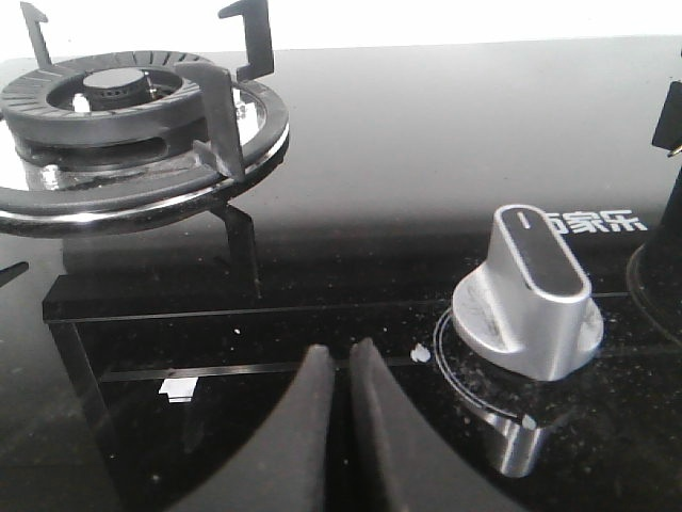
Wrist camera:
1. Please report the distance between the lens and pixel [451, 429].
About 149 mm
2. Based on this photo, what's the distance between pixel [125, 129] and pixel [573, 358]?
About 234 mm
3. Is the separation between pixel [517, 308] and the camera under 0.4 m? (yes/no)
Yes
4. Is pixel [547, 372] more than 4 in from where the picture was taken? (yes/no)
Yes
